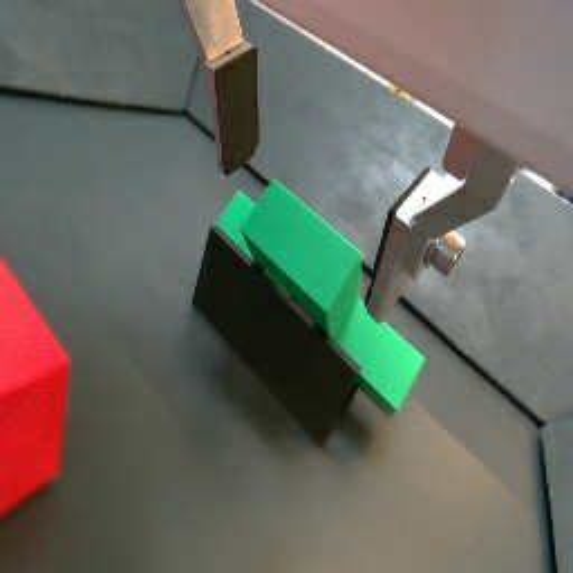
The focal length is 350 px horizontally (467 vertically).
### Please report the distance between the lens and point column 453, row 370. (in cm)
35.8 cm

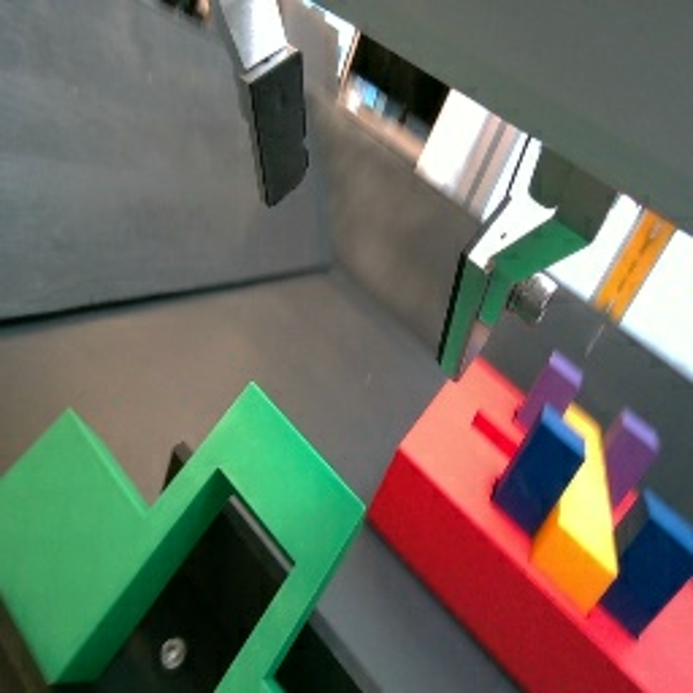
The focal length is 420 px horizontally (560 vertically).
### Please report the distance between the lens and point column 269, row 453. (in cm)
16.5 cm

